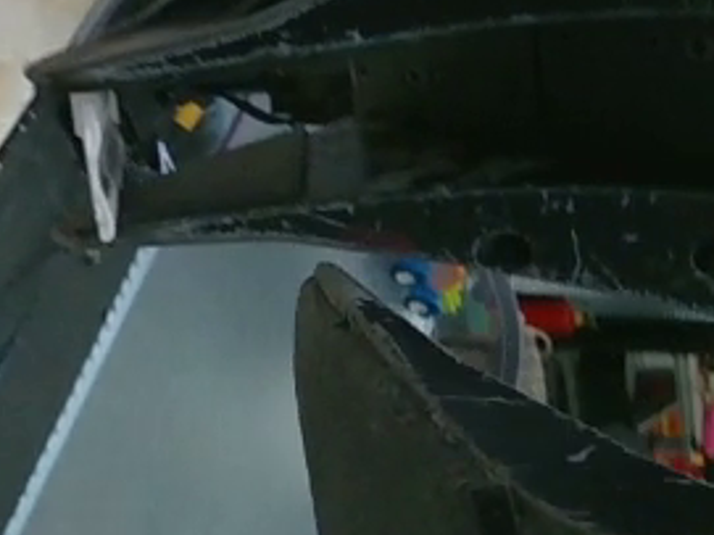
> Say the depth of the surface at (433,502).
9.2 centimeters
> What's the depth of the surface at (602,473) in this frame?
8.9 centimeters
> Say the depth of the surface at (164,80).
19.7 centimeters
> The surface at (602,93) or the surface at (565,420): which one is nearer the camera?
the surface at (565,420)
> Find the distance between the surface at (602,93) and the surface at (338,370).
10.6 centimeters
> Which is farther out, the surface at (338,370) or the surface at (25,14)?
the surface at (25,14)
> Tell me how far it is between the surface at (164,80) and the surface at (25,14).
32.6 centimeters
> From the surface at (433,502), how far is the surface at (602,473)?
1.2 centimeters
